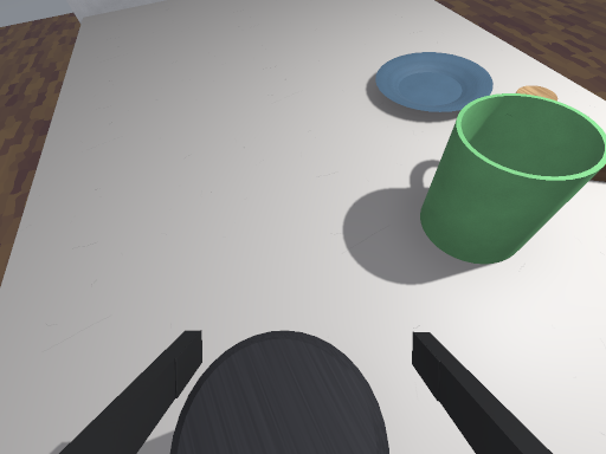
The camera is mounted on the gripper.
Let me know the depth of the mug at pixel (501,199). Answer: 18.5 centimeters.
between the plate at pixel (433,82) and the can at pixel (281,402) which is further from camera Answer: The plate.
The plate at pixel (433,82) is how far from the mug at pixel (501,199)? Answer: 27.7 centimeters.
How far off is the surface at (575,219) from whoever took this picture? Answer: 26.1 centimeters.
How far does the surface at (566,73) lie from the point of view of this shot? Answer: 196.6 centimeters.
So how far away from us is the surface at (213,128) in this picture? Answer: 37.9 centimeters.
